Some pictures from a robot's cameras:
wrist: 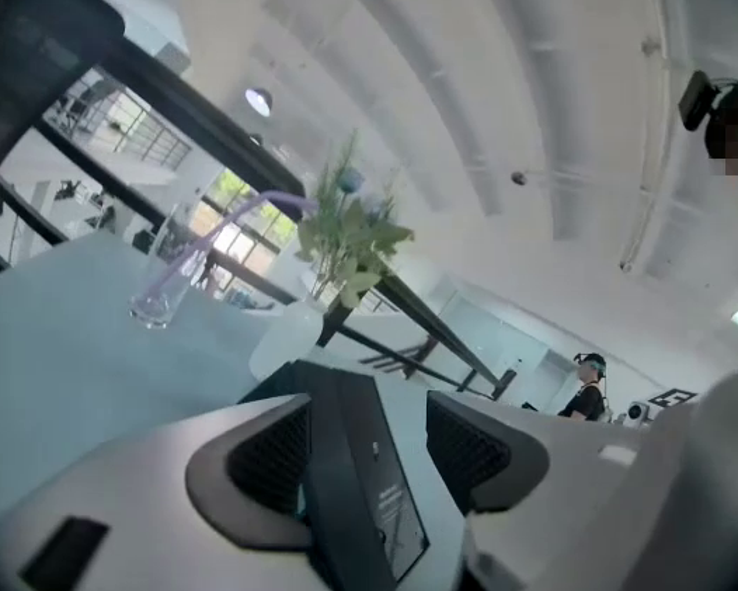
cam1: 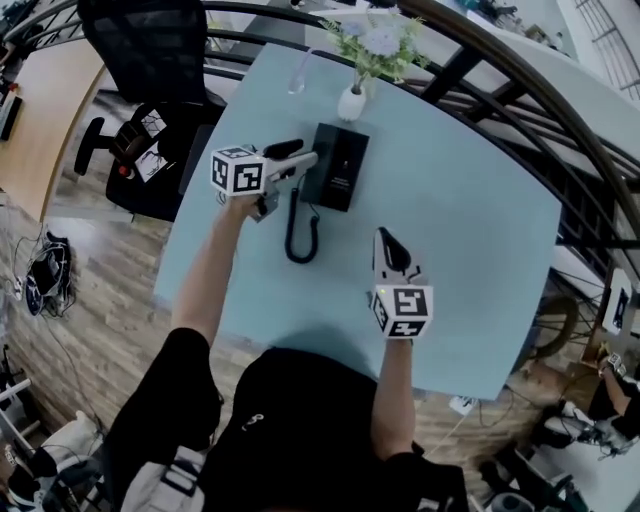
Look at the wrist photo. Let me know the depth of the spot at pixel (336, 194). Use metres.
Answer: 0.25
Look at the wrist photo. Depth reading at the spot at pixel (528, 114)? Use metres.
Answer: 1.57
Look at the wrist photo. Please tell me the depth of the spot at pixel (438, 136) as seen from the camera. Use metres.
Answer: 2.88
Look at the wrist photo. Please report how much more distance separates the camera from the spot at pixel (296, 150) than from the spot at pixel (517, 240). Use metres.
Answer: 1.91
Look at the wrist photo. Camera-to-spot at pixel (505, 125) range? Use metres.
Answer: 1.94
